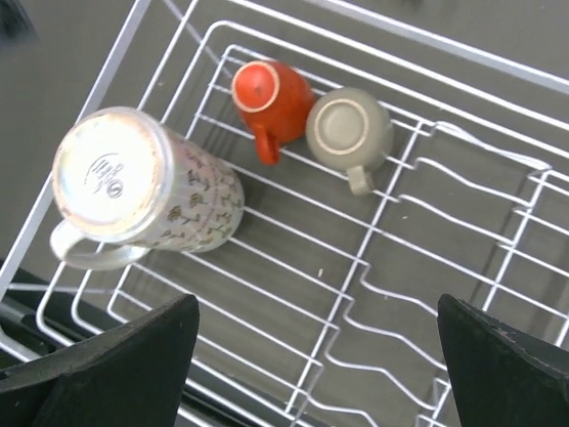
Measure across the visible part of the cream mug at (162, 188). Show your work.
True size ≈ 13.3 cm
Edges: (53, 188), (242, 188)
Size in pixels = 242 - 53 = 189 px
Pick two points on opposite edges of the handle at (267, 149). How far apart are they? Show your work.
True size ≈ 3.2 cm
Edges: (263, 127), (270, 164)
Size in pixels = √((270 - 263)² + (164 - 127)²) = 38 px
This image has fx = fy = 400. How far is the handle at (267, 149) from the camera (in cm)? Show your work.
Distance from the camera = focal length × true size / size in pixels = 400 × 3.2 / 38 = 33.7 cm
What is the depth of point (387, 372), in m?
0.342
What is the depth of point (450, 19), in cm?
36.8
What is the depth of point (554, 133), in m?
0.346
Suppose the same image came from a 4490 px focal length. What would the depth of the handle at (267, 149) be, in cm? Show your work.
Distance from the camera = focal length × true size / size in pixels = 4490 × 3.2 / 38 = 378.1 cm
